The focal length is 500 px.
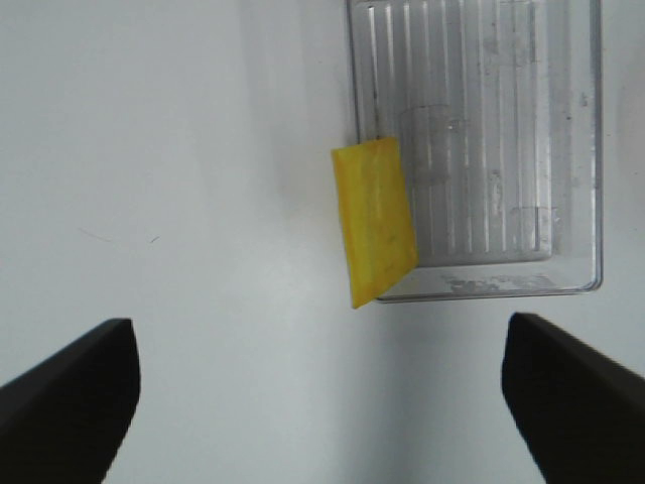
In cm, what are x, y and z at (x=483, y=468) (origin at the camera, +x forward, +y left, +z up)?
(35.3, -11.4, -17.5)

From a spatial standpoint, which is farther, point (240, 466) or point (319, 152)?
point (240, 466)

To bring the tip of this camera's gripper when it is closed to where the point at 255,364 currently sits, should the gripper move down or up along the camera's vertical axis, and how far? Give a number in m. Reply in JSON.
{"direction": "down", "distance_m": 0.068}

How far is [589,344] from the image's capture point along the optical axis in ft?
1.11

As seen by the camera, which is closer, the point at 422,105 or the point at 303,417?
the point at 422,105

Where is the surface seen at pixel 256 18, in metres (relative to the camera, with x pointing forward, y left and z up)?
(0.313, 0.040, 0.126)

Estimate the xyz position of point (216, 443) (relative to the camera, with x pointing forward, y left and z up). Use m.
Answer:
(0.353, 0.074, -0.157)

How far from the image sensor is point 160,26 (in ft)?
1.03

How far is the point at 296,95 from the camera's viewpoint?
319mm

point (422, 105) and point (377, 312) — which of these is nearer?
point (422, 105)

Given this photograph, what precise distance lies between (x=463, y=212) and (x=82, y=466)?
0.28 metres

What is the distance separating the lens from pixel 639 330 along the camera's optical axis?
33.8 cm

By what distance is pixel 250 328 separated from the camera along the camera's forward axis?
13.43 inches

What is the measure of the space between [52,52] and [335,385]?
11.24 inches

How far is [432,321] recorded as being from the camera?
0.34 metres

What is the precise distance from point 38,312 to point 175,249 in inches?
4.09

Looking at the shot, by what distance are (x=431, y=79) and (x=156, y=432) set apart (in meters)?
0.30

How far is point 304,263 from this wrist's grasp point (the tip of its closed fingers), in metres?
0.21

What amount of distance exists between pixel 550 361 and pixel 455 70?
250mm

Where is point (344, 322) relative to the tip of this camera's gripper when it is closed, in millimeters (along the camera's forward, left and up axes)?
(219, -16, -38)

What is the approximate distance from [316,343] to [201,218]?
116mm

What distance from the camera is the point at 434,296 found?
13.24 inches

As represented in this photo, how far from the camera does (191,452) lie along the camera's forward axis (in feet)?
1.16

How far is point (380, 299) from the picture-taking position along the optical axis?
0.34 m

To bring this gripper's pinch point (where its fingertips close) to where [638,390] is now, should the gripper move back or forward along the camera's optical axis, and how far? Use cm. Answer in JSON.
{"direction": "back", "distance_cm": 3.7}
